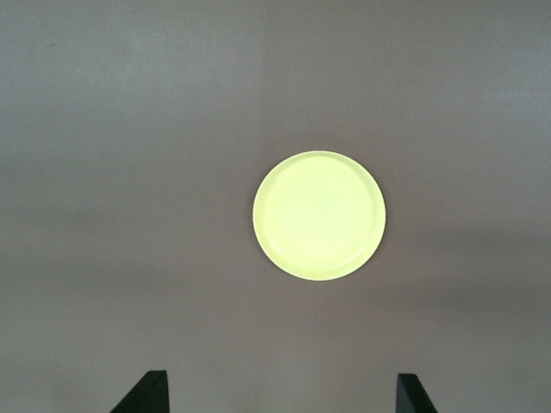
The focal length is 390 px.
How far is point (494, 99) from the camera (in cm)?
50.8
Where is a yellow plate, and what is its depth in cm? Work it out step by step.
Pixel: (320, 208)
Opposite edges: (273, 169), (365, 261)
Apparent span = sqrt((365 - 273)^2 + (261 - 169)^2) = 130 px
Real span: about 18.5 cm
Depth = focal length * real span / apparent span = 390 * 18.5 / 130 = 55.5 cm
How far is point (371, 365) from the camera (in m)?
0.626
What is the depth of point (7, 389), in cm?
66.6
